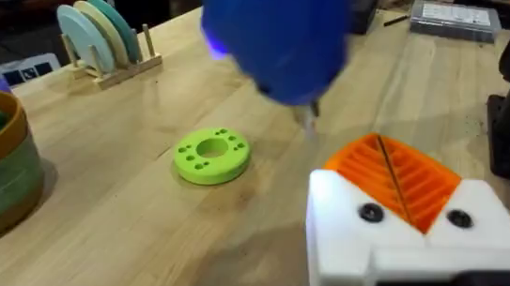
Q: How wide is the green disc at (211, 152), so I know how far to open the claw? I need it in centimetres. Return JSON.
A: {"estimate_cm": 8.5}
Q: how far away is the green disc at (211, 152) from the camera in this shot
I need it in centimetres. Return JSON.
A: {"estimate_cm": 42.5}
